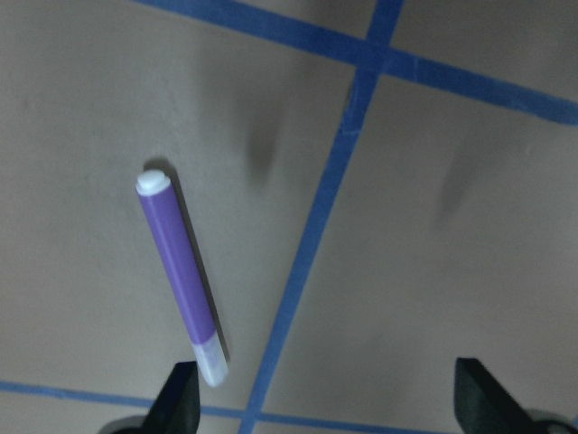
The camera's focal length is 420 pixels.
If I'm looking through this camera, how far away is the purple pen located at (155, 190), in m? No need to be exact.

Its depth is about 0.18 m.

